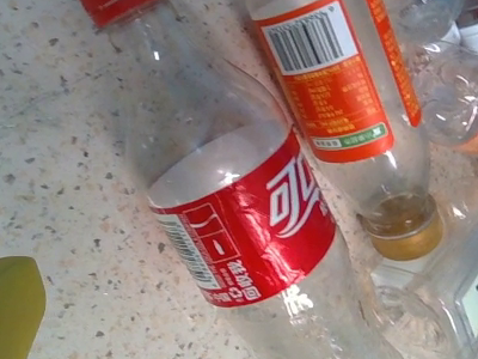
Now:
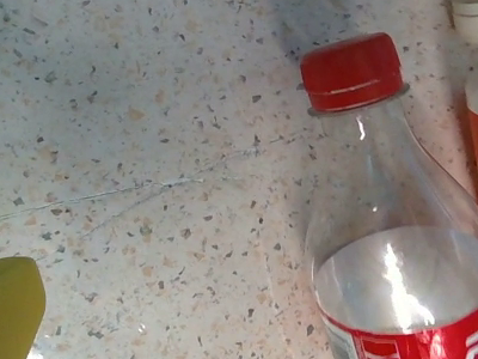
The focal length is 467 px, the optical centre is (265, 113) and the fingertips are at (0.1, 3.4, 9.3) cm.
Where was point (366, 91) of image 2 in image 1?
out of view
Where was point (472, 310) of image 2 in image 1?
[265, 159]
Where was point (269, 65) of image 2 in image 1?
[59, 9]
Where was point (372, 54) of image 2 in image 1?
out of view
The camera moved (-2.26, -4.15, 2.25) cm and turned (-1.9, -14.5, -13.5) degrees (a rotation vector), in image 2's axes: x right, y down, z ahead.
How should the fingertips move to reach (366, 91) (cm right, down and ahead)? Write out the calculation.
Same point in image 1: out of view, so can't triangulate
Estimated depth ≈ 13.4 cm
Right of the camera = (x - centre x) · depth / focal length = (366 - 265) · 13.4 / 467 = 2.9 cm
Down from the camera = (y - centre y) · depth / focal length = (91 - 113) · 13.4 / 467 = -0.6 cm
From the fingertips = (right, down, depth) - fingertips = (2.9, -0.6, 13.4) - (0.1, 3.4, 9.3) = (2.8, -4.0, 4.1) cm
Is that point where the fingertips would close? no
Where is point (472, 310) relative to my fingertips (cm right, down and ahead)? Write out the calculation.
Same point in image 1: (265, 159)
Lens distortion: small
Without the rotation = (265, 159) rotated by (1.9, 14.5, 13.5) degrees = (375, 157)
Shift in y = 157 - 310 = -153 px
Pixels from centre = 157 - 113 = 44 px
Depth = (focal length · move down - pixels from centre · move ahead) / shift = (467 · (-4.15) - 44 · 2.25) / (-153) = (-1938.05 - 99) / (-153) = -2037.05 / (-153) = 13.3 cm
Right of the camera = (x - centre x) · depth / focal length = (472 - 265) · 13.3 / 467 = 5.9 cm
Down from the camera = (y - centre y) · depth / focal length = (310 - 113) · 13.3 / 467 = 5.6 cm
From the fingertips = (right, down, depth) - fingertips = (5.9, 5.6, 13.3) - (0.1, 3.4, 9.3) = (5.8, 2.2, 4.0) cm
Is that point where the fingertips would close? no
